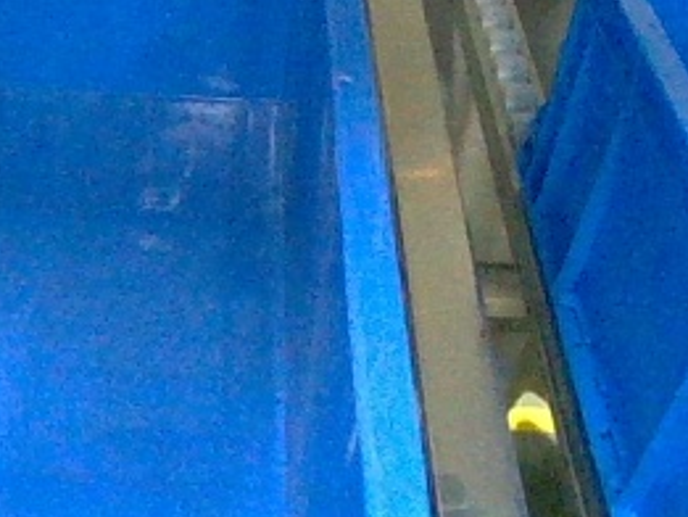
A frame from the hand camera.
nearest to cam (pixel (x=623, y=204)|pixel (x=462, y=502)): Pixel (x=462, y=502)
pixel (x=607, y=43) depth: 55.7 cm
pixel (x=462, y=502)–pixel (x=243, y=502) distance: 10.3 cm
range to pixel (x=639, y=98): 50.2 cm
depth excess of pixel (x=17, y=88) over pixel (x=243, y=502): 22.4 cm
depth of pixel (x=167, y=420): 50.6 cm
